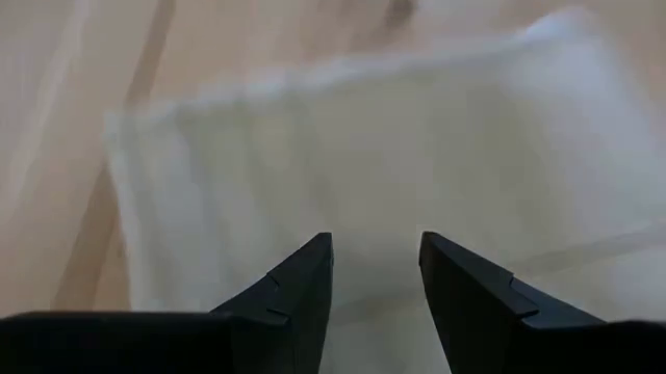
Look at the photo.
Which of the surface at [375, 90] and the surface at [173, 275] is at the front, depth-wise?

the surface at [173, 275]

Which of the surface at [549, 111] and the surface at [116, 240] is at the front, depth-wise?

the surface at [116, 240]

How far is the surface at [309, 180] from where the picture was taken? Measure in millimetres.

150 millimetres

From the camera, how far is the surface at [474, 131]? Measure in millimetres.

160 millimetres

How far away does the surface at [453, 226] sit from the point where this was shot? Measure in millimetres.

145 millimetres

Find the distance between the surface at [453, 226] and the surface at [309, 180]. Measure in millimetres.

66 millimetres

